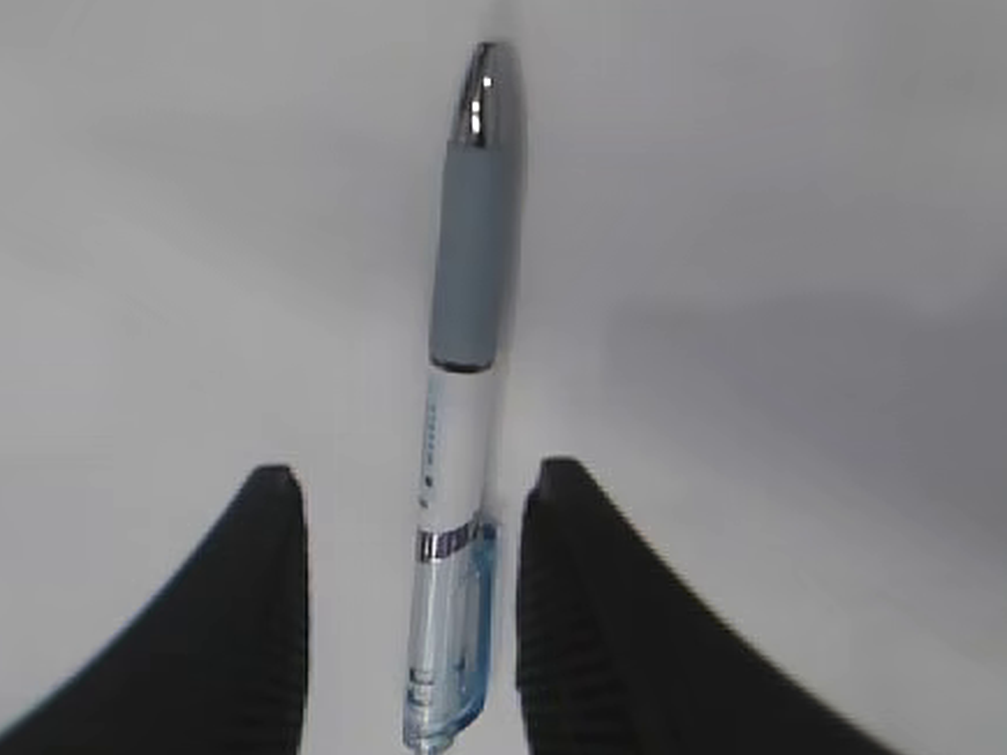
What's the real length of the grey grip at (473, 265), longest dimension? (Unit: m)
About 0.038 meters.
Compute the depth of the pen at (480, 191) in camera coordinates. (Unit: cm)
I'd say 18.5 centimeters.
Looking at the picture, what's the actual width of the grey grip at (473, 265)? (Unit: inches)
Something like 0.5 inches.
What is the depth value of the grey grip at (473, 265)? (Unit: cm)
Around 18.9 centimeters.
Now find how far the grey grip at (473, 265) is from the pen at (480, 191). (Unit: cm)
Estimated: 1.3 centimeters.
